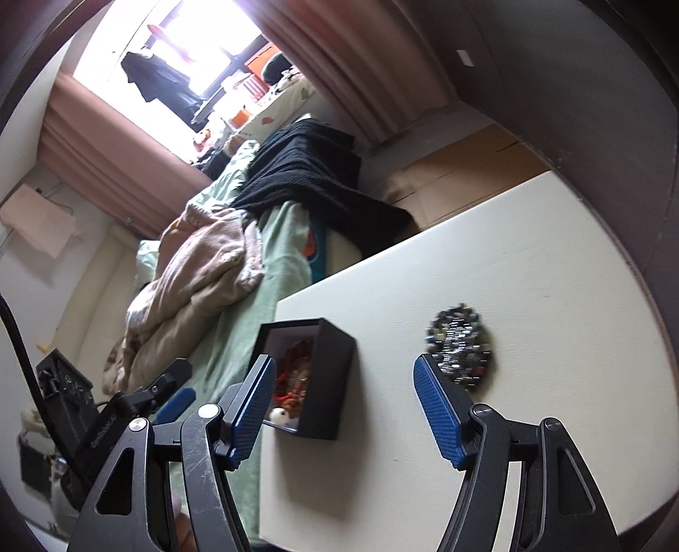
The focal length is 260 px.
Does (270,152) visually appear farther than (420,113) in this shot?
No

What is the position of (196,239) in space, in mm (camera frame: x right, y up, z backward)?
(-359, 128, -559)

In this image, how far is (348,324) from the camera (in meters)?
0.30

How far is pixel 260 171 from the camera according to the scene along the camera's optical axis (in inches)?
38.04

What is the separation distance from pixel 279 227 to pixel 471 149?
92.2 centimetres

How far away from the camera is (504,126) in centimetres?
84.0

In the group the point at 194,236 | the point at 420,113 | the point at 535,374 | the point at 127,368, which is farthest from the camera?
the point at 420,113

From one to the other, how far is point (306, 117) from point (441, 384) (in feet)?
4.79

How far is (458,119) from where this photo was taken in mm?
1082

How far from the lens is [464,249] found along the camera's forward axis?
249 mm

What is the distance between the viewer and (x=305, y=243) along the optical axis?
601 millimetres

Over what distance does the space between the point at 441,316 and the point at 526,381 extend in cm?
9.7

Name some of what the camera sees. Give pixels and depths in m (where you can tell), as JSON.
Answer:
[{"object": "coiled bracelet", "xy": [461, 355]}, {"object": "box", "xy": [329, 378], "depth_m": 0.238}]

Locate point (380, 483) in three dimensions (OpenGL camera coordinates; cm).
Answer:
(3.2, -16.6, -18.2)

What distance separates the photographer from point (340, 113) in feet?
3.93

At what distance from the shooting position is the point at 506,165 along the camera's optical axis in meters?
0.77

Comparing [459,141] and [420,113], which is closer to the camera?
[459,141]

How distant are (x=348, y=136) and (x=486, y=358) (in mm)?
1160
